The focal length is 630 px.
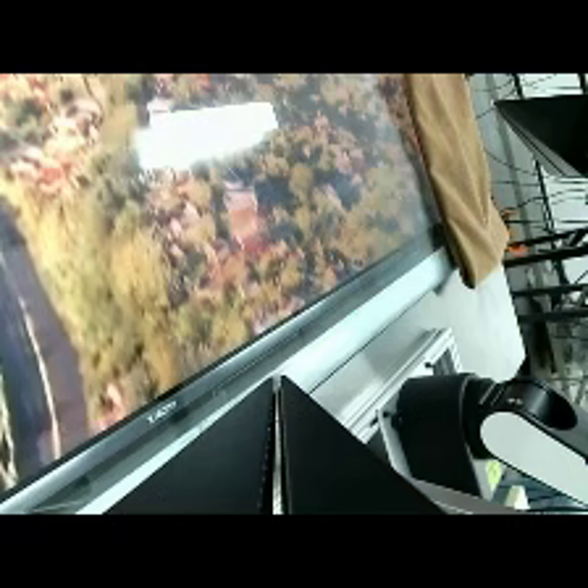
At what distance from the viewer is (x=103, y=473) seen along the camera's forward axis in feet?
1.305

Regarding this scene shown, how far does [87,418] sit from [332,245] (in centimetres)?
34.2

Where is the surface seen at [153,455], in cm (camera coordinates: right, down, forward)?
(-8.3, 10.4, 43.2)

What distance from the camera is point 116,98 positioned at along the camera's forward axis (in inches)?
17.38

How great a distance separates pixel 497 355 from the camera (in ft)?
3.358

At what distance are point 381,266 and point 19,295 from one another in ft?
1.533

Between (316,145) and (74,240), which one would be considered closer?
(74,240)

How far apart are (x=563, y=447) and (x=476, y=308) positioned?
17.33 inches

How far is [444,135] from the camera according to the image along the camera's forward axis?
87.6 centimetres

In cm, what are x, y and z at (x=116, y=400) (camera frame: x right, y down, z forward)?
(-10.4, 6.4, 41.7)

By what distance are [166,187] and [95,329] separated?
126 millimetres

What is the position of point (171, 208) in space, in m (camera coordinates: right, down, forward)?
(-0.077, -0.072, 0.475)

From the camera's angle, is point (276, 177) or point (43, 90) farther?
point (276, 177)

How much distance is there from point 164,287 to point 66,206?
0.312 ft

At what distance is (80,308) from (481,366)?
71.6cm

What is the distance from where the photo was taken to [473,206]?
2.999ft

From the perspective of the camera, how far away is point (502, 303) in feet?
3.547

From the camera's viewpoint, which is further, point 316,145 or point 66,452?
point 316,145

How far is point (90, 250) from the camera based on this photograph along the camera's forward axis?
41.2 cm

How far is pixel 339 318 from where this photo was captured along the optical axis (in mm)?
650

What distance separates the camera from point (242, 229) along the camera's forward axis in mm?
539
